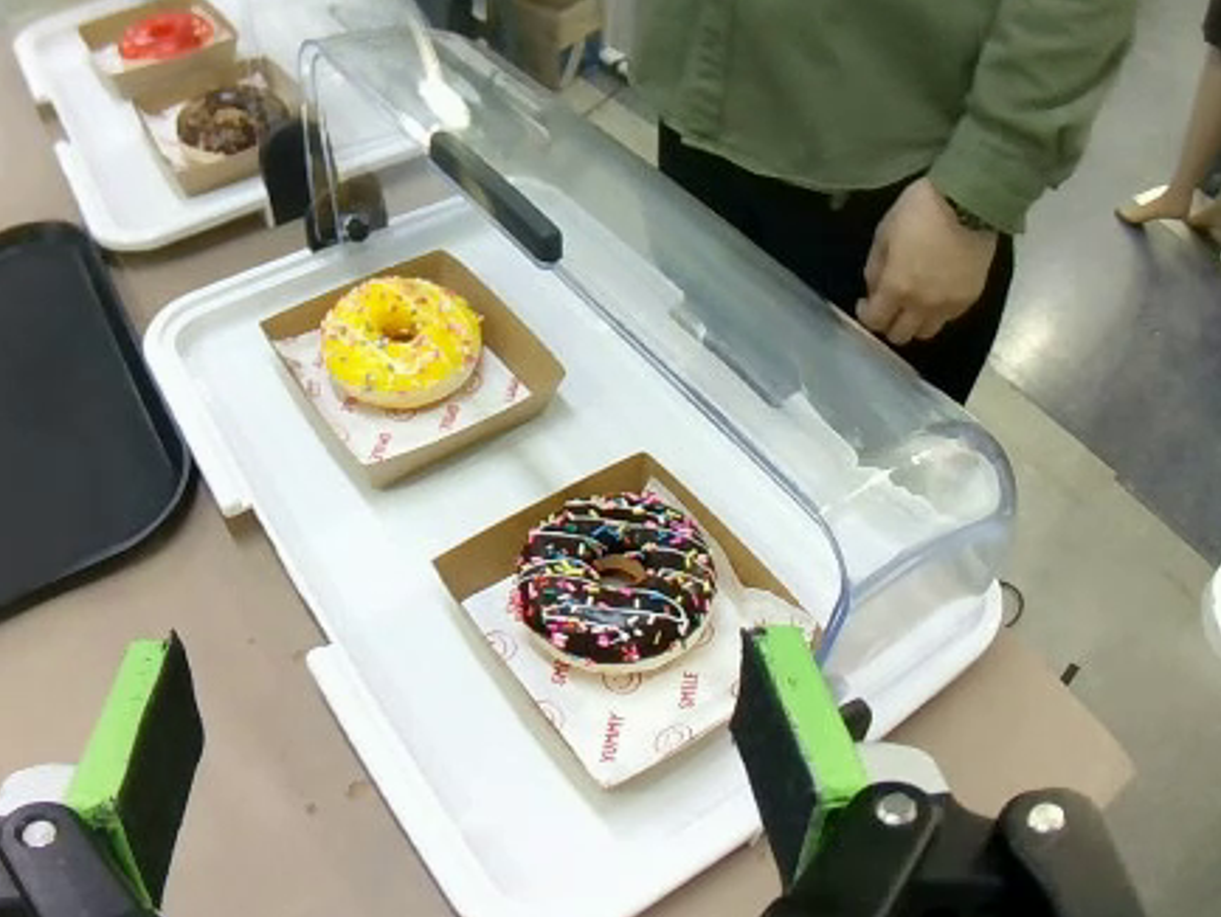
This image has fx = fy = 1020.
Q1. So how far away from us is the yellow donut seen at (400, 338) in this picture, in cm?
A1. 59.4 cm

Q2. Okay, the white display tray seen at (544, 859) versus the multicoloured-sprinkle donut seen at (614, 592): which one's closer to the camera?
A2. the white display tray

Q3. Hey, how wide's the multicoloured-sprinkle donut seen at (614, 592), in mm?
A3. 93 mm

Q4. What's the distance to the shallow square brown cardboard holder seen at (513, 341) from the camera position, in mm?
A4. 594 mm

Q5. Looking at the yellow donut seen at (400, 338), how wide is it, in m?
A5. 0.091 m

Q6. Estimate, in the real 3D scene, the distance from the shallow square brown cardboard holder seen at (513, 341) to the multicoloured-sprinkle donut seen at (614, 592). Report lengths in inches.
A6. 7.5 in

